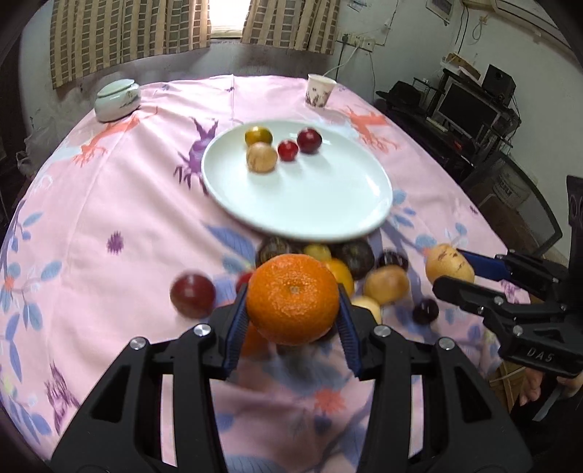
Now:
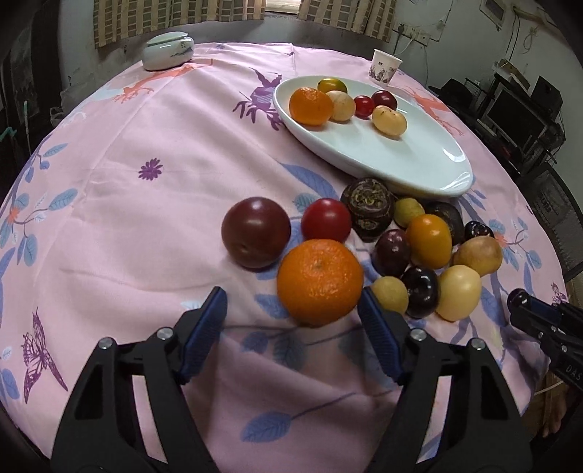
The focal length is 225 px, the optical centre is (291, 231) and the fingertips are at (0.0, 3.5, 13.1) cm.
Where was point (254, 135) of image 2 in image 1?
[190, 200]
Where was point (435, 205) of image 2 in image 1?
[344, 245]
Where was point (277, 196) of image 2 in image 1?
[209, 259]
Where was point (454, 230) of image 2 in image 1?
[359, 266]
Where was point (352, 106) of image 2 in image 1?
[275, 156]
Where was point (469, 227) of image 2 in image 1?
[383, 255]
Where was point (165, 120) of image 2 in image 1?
[120, 189]
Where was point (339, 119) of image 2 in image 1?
[262, 171]
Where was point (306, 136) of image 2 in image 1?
[224, 209]
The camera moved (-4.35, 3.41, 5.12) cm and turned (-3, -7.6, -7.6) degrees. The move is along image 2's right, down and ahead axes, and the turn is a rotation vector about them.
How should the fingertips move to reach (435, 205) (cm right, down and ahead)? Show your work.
Match in image 1: (344, 245)
Lens distortion: too large to triangulate
Estimated depth ≈ 16.5 cm
Right of the camera ≈ 12.6 cm
Down from the camera ≈ -2.2 cm
From the fingertips = (right, down, depth) − fingertips = (12.6, -2.2, 16.5) − (0.0, 3.5, 13.1) = (12.6, -5.7, 3.4) cm
Between the fingers? no
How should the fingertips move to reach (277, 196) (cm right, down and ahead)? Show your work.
Match in image 1: (209, 259)
Lens distortion: small
Without the rotation = (209, 259) rotated by (3, 7.6, 7.6) degrees = (240, 238)
Disparity in y = 238 − 196 = 42 px
Pixels from centre = 238 − 231 = 7 px
Depth = (focal length × move down − pixels from centre × move ahead) ÷ disparity = (225 × 3.41 − 7 × 5.12) ÷ 42 = (767.25 − 35.84) ÷ 42 = 731.41 ÷ 42 = 17.4 cm
Right of the camera = (x − centre x) × depth ÷ focal length = (277 − 291) × 17.4 ÷ 225 = -1.1 cm
Down from the camera = (y − centre y) × depth ÷ focal length = (196 − 231) × 17.4 ÷ 225 = -2.7 cm
From the fingertips = (right, down, depth) − fingertips = (-1.1, -2.7, 17.4) − (0.0, 3.5, 13.1) = (-1.1, -6.2, 4.3) cm
Between the fingers? no
